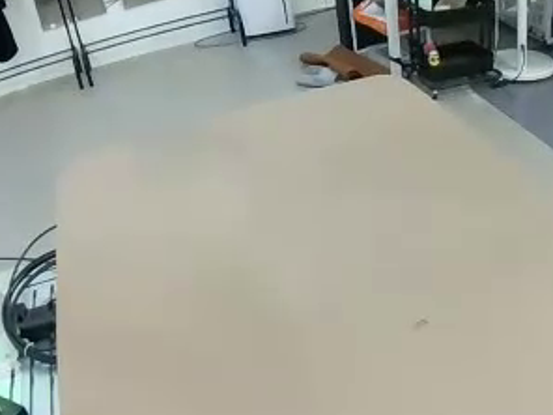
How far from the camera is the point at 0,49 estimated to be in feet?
11.747

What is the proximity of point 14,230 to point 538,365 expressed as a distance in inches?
96.69

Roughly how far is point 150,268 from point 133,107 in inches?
110.84

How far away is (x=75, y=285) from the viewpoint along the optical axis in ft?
2.454

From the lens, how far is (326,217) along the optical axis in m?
0.760

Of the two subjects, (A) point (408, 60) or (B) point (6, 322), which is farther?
(A) point (408, 60)

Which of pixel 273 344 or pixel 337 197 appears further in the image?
pixel 337 197

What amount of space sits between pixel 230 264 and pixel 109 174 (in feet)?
1.080

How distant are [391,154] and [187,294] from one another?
0.323m

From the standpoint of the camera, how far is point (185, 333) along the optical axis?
643 millimetres

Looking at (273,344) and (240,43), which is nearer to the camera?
(273,344)

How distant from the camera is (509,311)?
579 mm

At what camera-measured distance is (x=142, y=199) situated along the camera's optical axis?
886 mm

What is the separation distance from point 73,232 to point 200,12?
11.597ft

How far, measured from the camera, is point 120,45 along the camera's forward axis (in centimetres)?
409.4

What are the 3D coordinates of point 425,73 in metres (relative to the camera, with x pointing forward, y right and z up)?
(3.087, 0.686, 0.633)

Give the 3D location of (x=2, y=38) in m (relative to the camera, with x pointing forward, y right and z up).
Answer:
(3.552, -1.533, 0.978)

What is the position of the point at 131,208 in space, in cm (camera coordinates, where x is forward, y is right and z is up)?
(86.8, -18.8, 0.1)

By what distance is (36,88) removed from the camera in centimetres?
404.6

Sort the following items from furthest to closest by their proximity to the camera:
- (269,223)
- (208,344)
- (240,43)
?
1. (240,43)
2. (269,223)
3. (208,344)

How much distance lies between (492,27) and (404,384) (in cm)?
284.7

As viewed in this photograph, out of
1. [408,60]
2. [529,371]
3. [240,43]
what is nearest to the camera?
[529,371]

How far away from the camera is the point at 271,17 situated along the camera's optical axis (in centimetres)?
405.5
